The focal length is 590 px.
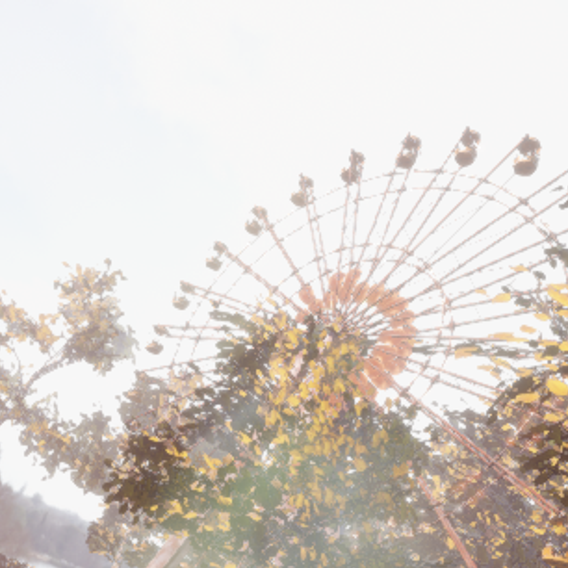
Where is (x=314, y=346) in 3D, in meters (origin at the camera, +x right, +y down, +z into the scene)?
(1.31, 3.07, 27.44)

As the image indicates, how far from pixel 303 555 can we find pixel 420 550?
45.5 meters

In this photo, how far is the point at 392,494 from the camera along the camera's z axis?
75.9 feet

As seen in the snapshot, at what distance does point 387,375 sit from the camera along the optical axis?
138 feet

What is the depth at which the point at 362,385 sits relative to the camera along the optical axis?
1677 inches

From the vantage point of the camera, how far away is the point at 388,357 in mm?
43281

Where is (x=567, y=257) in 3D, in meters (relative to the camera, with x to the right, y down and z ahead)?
(11.50, -0.80, 26.07)

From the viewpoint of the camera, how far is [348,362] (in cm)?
2875

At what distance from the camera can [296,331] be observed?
87.6ft

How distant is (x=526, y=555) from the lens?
51.0m

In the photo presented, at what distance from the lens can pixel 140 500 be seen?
2291 cm

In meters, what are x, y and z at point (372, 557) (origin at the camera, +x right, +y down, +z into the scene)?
(3.10, 9.80, 20.15)

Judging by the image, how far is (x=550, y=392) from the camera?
2198cm
